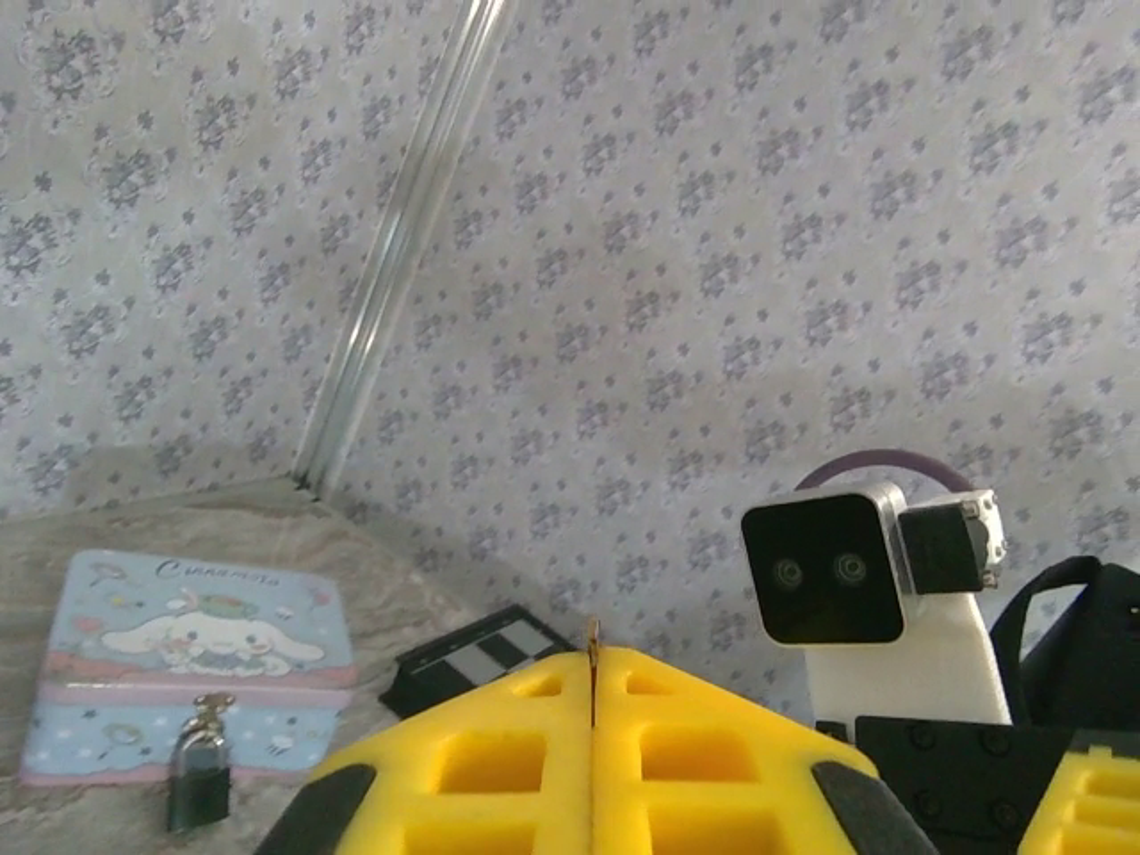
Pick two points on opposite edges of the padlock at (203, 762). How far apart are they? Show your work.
Physical size ≈ 3.1 cm
Edges: (172, 761), (229, 763)
Size in the image = √((229 − 172)² + (763 − 761)²) = 57 px
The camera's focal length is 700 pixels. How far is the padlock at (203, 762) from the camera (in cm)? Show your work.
Distance from the camera = focal length × physical size / size in the image = 700 × 3.1 / 57 = 38.1 cm
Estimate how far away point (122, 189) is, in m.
0.544
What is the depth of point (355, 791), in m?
0.059
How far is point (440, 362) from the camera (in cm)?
83.8
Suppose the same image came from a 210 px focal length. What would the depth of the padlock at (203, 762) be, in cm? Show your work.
Distance from the camera = focal length × physical size / size in the image = 210 × 3.1 / 57 = 11.4 cm
